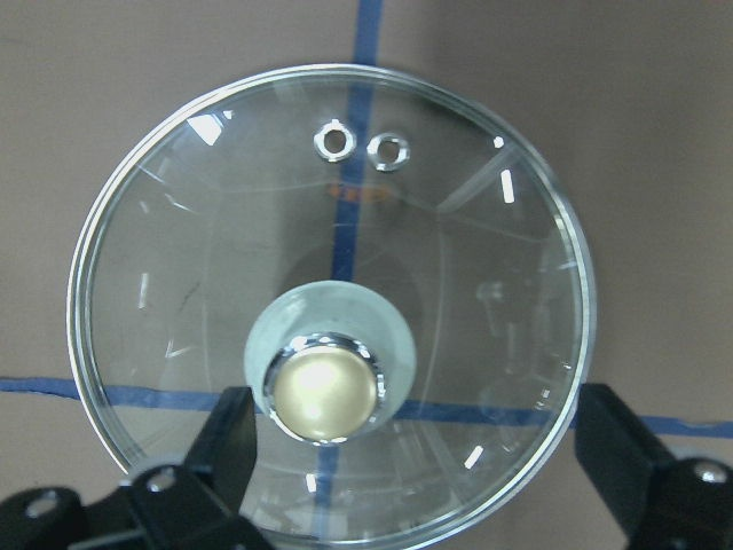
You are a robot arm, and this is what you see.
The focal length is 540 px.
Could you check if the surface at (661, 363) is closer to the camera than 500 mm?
yes
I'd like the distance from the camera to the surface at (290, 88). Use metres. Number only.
0.215
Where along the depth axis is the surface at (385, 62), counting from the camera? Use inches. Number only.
8.4
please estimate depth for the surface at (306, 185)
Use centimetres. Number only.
22.5
